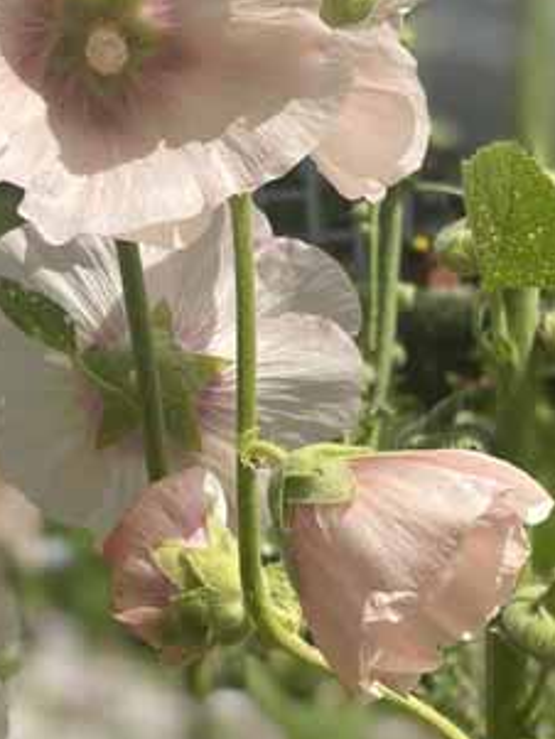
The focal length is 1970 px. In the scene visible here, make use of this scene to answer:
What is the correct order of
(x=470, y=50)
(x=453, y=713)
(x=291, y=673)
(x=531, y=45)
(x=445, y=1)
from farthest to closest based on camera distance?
(x=470, y=50)
(x=445, y=1)
(x=291, y=673)
(x=453, y=713)
(x=531, y=45)

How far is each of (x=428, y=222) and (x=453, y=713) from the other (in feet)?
0.37

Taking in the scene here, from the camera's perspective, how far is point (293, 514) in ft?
0.98

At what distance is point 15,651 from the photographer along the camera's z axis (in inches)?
18.4

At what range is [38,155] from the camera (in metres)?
0.30

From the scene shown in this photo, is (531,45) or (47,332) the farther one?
(47,332)

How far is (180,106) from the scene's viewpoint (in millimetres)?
307

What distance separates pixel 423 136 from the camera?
1.01 feet

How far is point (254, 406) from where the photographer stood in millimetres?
299

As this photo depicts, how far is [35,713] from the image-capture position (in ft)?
3.92

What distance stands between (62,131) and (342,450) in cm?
7

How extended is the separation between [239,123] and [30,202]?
34 millimetres

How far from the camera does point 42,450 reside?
357 mm

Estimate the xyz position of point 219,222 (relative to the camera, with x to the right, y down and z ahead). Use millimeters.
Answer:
(-10, -26, 343)

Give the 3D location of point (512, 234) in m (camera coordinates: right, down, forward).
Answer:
(0.04, -0.02, 0.31)

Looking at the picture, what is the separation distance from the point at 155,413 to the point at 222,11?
0.07 meters

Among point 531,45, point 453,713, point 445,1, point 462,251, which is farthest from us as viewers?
point 445,1

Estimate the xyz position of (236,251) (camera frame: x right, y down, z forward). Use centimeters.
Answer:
(-1, -2, 29)

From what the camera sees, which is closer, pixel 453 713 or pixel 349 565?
pixel 349 565

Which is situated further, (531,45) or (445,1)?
(445,1)

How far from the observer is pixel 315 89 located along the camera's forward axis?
291 mm

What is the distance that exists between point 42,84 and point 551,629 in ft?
0.42

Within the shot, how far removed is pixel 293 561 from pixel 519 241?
0.21 ft
